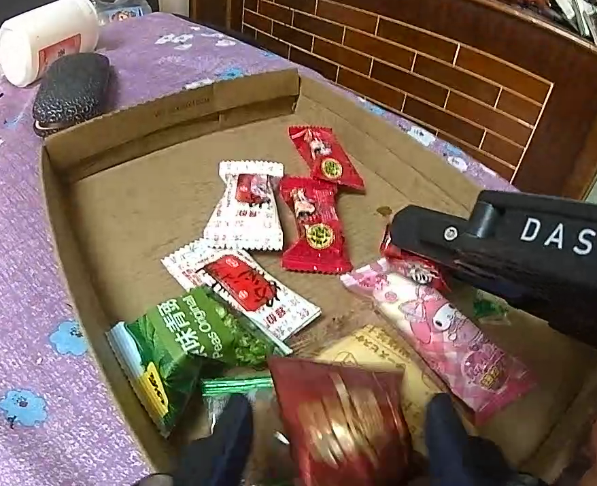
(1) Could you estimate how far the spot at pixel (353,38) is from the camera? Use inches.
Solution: Around 36.2 inches.
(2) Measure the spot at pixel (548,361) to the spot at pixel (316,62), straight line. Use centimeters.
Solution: Close to 101.8 centimeters.
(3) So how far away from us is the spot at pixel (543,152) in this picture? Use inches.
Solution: I'd say 29.1 inches.
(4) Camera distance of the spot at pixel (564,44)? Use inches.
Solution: 23.6 inches, roughly.
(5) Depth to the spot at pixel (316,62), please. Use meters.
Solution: I'd estimate 1.039 meters.
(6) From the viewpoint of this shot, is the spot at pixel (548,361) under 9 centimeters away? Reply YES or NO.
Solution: NO
